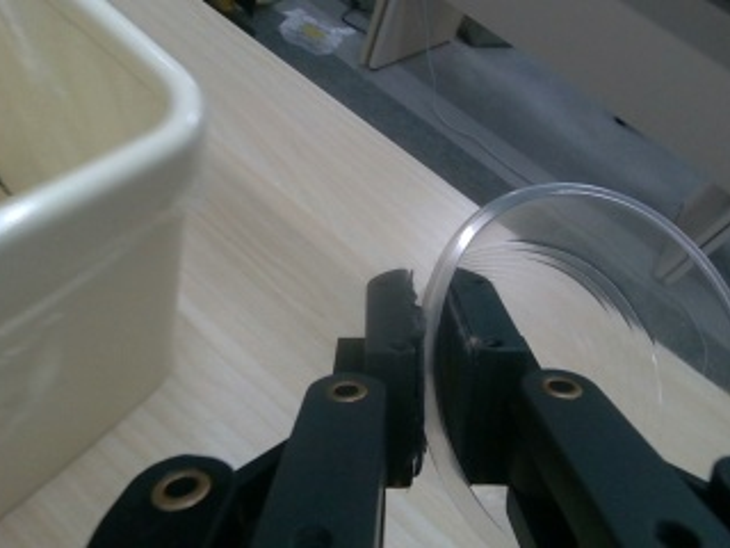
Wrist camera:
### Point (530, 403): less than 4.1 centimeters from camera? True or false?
False.

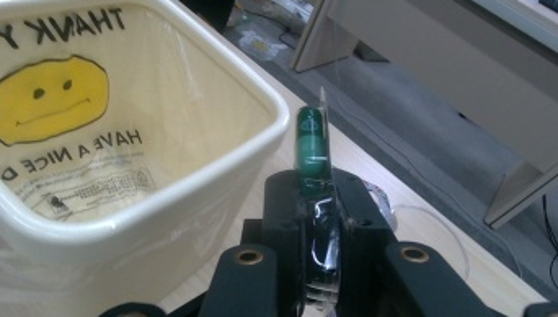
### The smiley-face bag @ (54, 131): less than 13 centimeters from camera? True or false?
False.

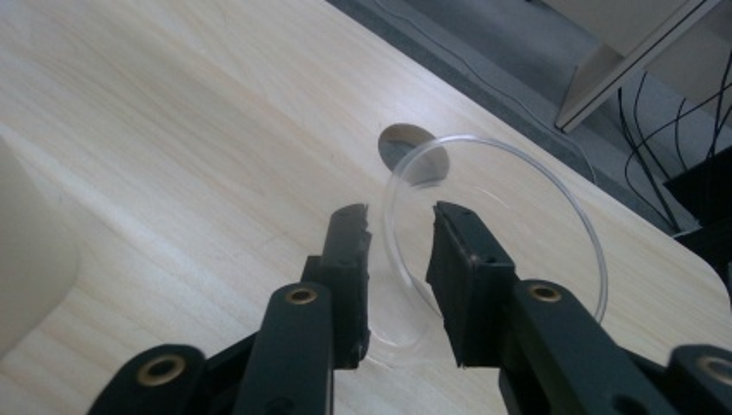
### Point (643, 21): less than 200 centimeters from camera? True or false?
True.

